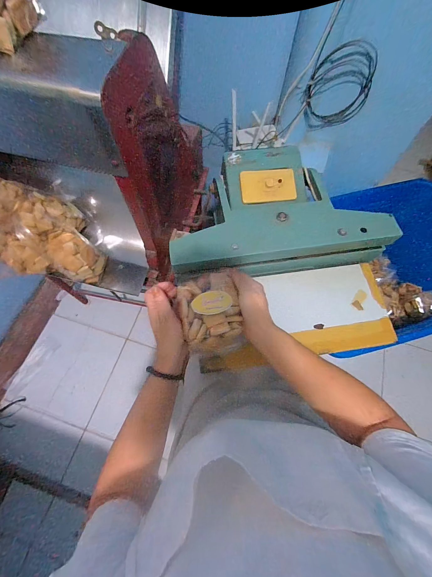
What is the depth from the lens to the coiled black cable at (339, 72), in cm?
75.4
